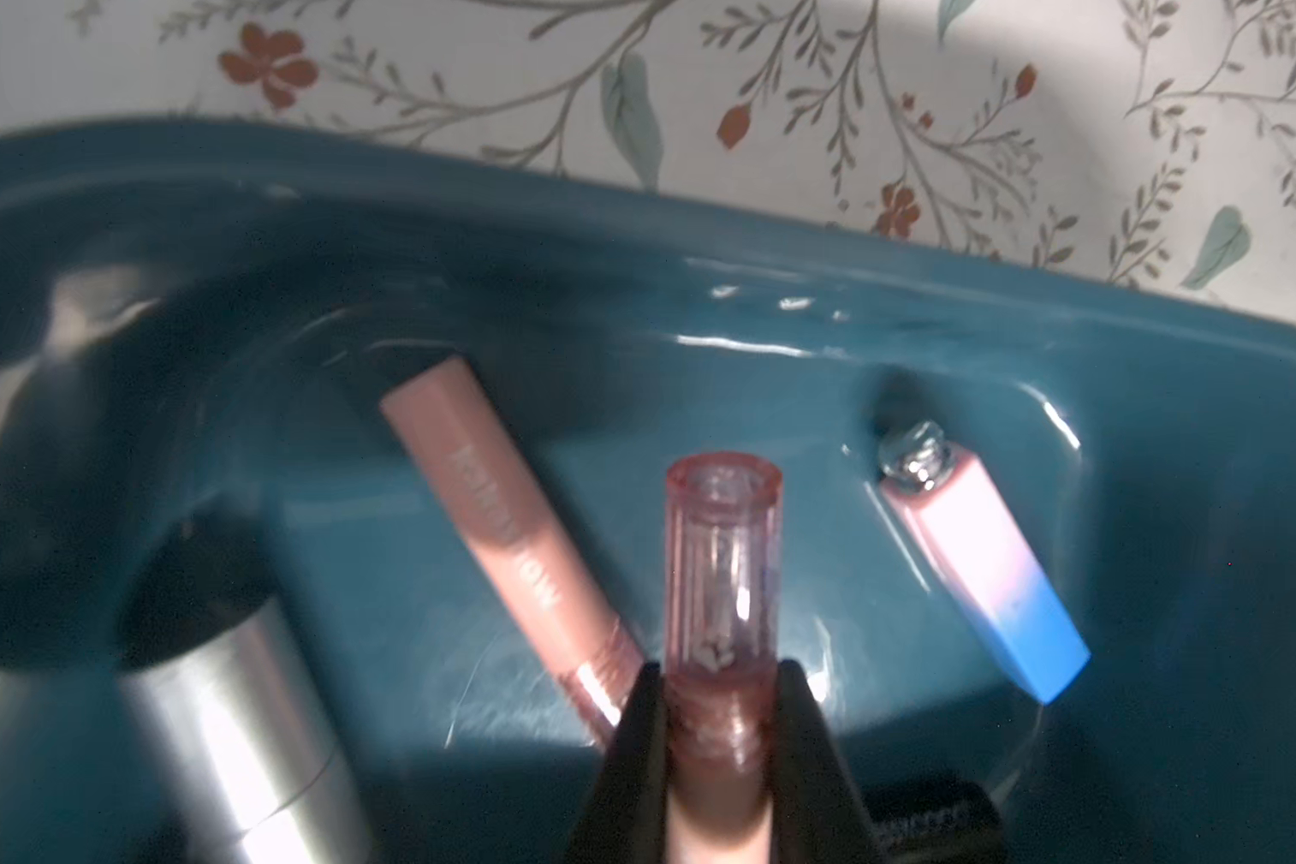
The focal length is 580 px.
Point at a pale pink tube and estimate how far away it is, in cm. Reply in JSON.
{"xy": [506, 537], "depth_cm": 11.2}
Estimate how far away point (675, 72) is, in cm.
13.0
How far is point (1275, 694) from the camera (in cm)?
12.2
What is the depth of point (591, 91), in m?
0.125
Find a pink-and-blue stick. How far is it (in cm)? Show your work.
Location: (983, 571)
Edge pixels: (901, 432), (1069, 682)
Apparent size = √((1069 − 901)² + (682 − 432)²) = 301 px
Real size ≈ 7.7 cm
Depth = focal length × real size / apparent size = 580 × 7.7 / 301 = 14.8 cm
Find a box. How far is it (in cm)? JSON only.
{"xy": [1227, 491], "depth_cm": 12.7}
